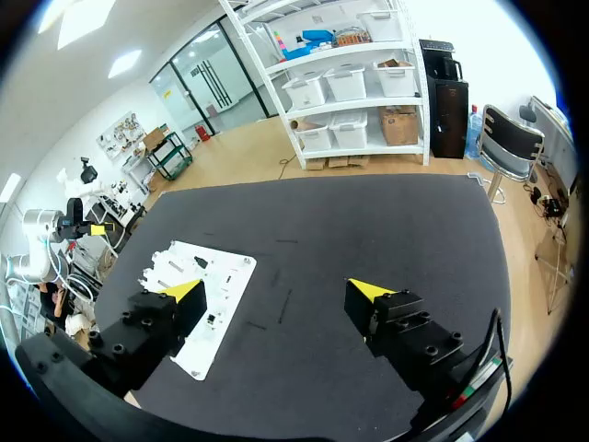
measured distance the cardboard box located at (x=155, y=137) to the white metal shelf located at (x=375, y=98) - 134.6 inches.
